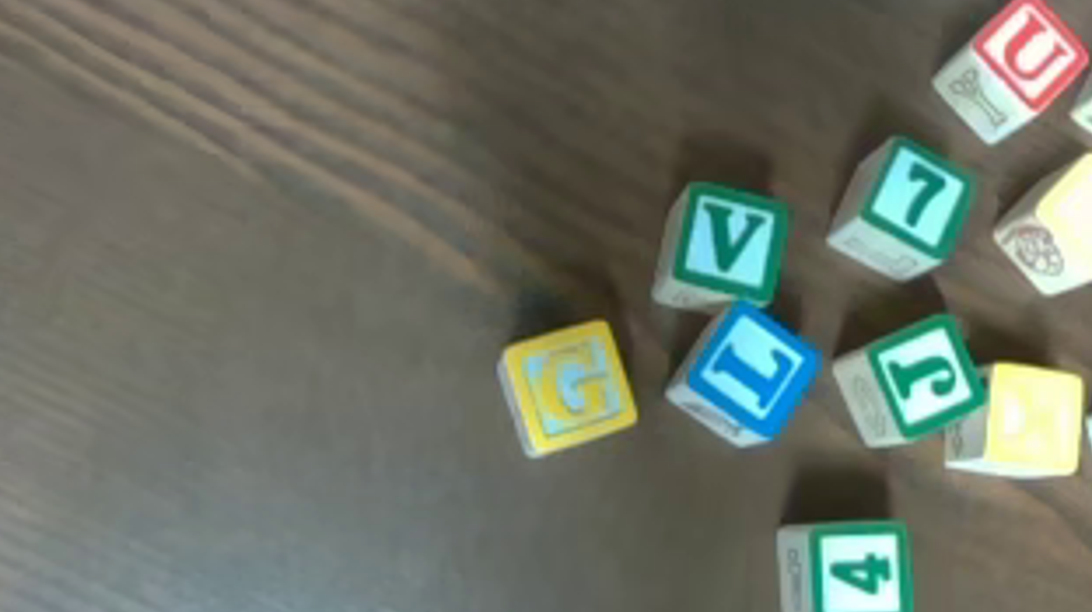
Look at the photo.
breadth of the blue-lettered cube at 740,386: 3 centimetres
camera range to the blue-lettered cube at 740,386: 32 centimetres
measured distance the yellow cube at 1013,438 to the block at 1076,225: 7 centimetres
